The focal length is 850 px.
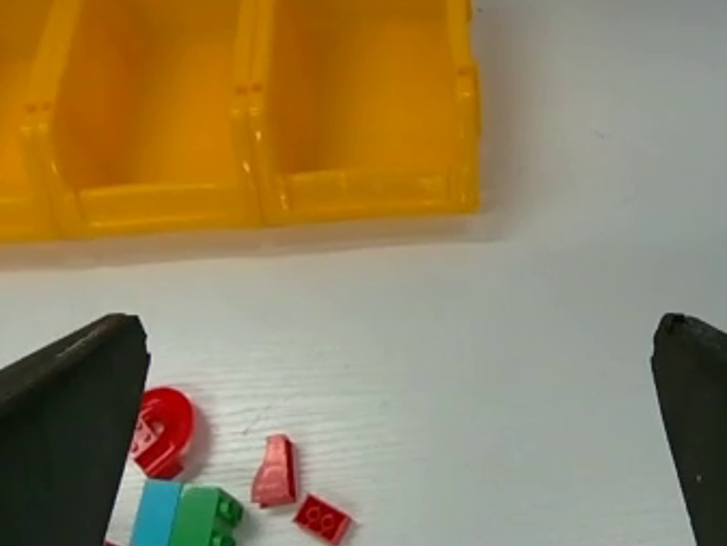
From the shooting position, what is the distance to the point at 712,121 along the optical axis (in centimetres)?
49.1

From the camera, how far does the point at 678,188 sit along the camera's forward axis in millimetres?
476

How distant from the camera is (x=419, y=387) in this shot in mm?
451

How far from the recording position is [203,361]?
47.7cm

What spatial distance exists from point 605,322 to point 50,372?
37.3 centimetres

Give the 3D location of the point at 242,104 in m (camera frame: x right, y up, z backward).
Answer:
(-0.064, 0.090, -0.449)

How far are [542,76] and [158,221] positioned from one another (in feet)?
0.819

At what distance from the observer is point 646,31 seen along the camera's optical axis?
52.7 cm

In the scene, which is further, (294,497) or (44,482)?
(294,497)

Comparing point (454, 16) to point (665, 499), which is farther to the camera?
point (454, 16)

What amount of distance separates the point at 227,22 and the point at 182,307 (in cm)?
20.1

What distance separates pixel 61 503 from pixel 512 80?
454mm

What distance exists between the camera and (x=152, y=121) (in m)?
0.552

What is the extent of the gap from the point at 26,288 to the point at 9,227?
41 mm

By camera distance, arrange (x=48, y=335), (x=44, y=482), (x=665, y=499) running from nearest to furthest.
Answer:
(x=44, y=482), (x=665, y=499), (x=48, y=335)

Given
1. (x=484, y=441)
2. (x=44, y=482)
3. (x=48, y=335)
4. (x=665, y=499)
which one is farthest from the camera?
(x=48, y=335)

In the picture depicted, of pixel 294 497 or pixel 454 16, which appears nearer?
pixel 294 497

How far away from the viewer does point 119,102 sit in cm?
55.0

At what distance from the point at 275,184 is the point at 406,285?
0.092 meters

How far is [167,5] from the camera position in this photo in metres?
0.553

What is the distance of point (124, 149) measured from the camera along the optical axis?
1.780 feet

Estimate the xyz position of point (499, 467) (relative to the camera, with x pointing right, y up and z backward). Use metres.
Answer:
(0.068, -0.096, -0.427)

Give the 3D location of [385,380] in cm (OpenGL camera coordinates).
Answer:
(1.2, -5.6, -45.6)
